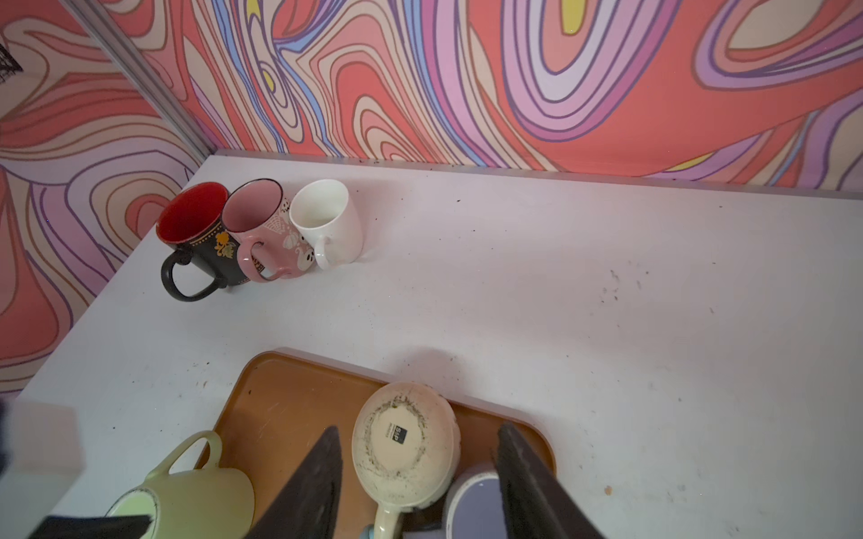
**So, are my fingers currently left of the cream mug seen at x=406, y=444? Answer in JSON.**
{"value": false}

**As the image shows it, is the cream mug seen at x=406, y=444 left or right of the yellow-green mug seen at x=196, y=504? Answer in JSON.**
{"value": "right"}

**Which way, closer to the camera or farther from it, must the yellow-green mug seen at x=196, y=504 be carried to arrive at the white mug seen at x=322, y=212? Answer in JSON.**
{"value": "farther"}

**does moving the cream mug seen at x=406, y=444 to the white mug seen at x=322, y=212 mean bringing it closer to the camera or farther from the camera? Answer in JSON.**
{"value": "farther"}

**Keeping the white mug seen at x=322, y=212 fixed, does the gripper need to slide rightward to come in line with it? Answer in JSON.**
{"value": false}

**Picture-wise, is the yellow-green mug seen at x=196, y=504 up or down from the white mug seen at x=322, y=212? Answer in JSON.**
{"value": "down"}

